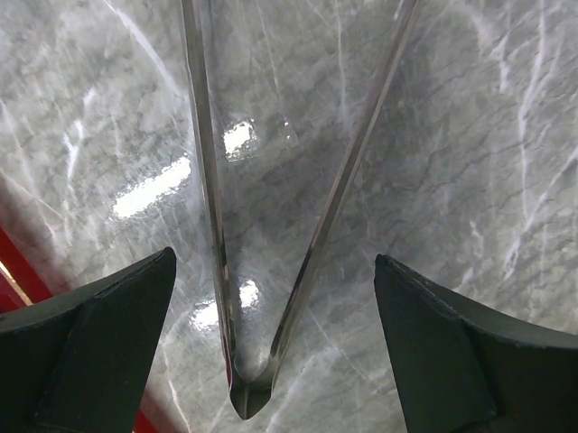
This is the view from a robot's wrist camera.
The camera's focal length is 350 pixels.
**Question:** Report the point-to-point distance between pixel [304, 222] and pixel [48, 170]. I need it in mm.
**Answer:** 119

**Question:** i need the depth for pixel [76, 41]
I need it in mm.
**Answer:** 145

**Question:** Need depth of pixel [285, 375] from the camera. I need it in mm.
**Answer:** 187

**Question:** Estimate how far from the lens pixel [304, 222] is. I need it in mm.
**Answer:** 166

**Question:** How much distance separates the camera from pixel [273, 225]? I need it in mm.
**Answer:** 166

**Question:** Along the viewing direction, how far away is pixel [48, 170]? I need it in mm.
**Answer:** 158

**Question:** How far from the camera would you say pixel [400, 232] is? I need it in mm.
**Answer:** 168

